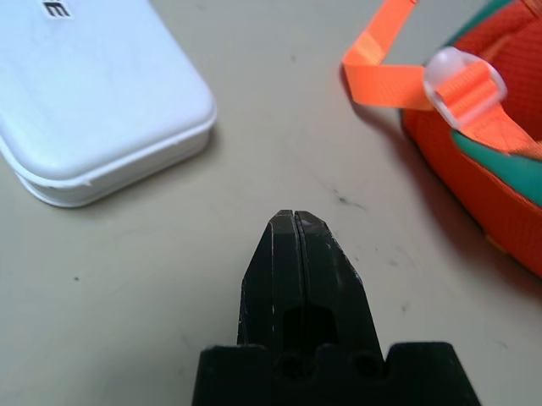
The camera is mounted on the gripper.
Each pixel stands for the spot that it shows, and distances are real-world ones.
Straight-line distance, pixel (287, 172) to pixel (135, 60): 93 millimeters.
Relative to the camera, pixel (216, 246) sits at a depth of 154 millimeters.
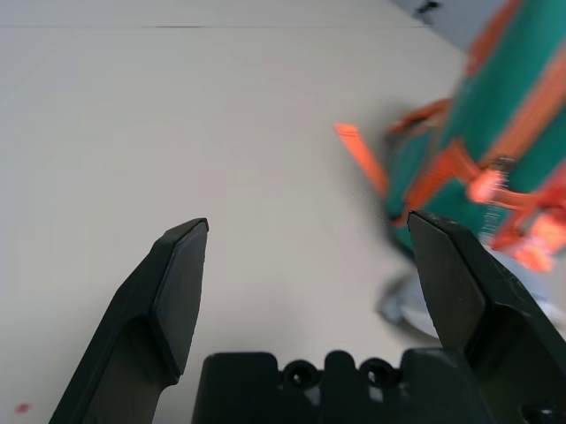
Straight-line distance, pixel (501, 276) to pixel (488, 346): 17 millimeters.
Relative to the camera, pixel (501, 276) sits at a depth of 86 millimeters.
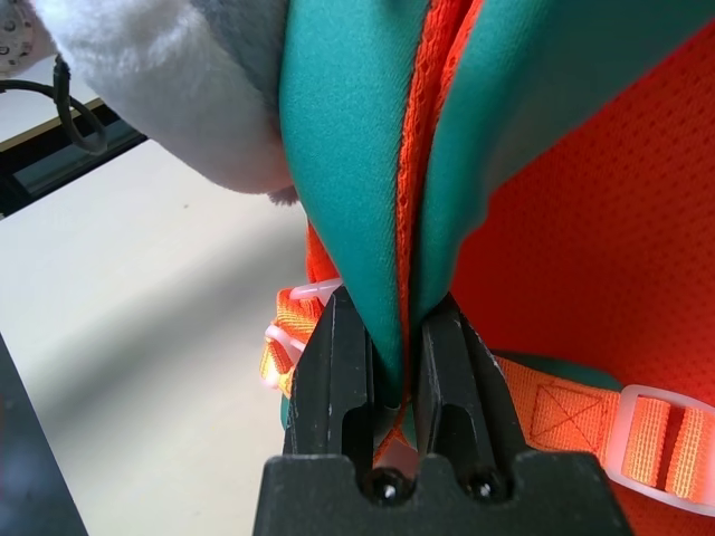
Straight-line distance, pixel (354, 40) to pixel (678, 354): 146 millimeters.
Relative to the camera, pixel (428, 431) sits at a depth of 87 millimeters.
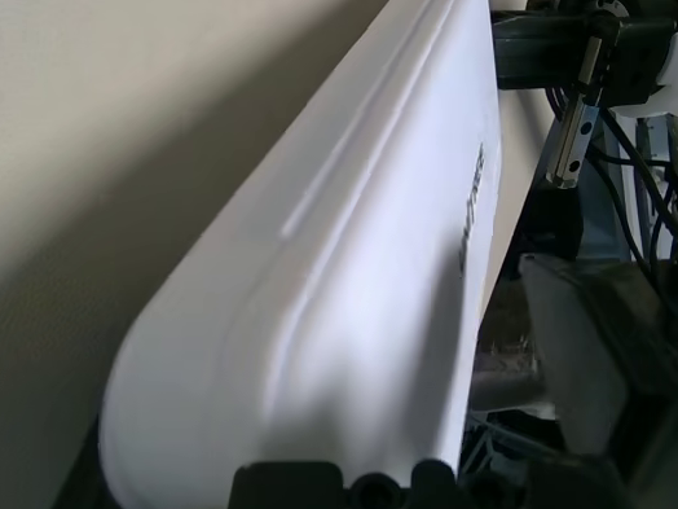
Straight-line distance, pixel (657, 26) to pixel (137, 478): 272 millimeters.
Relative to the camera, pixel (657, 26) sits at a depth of 229 millimeters.
